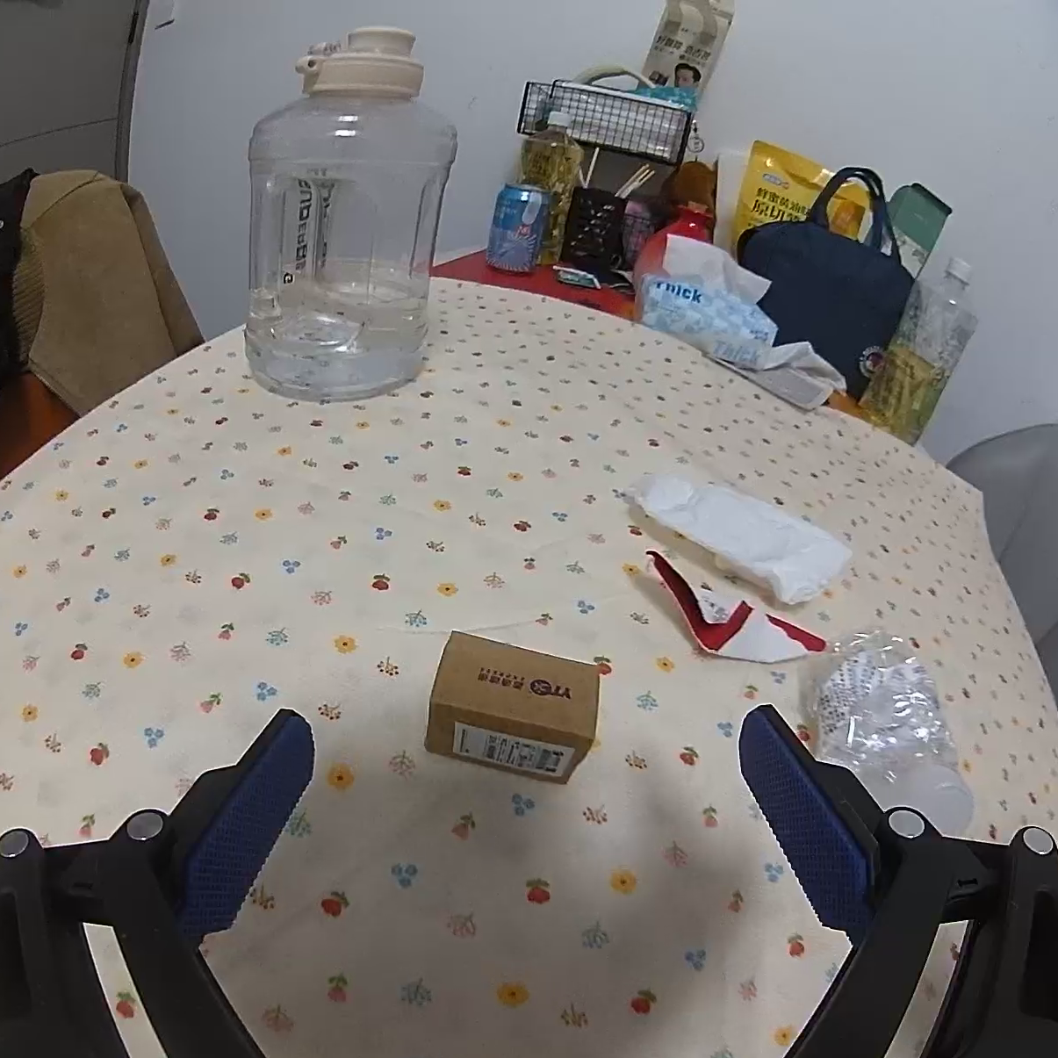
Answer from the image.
Question: width check, the small brown cardboard box vs 2 cm: is it wider
Reply YES or NO.
Answer: YES

Question: which is deeper the small brown cardboard box or the white tissue @ (765, 544)
Answer: white tissue

Question: Estimate the true distance between the navy bag @ (838, 295) and the torn red-and-white wrapper @ (725, 623). Measure in cm.
Answer: 53

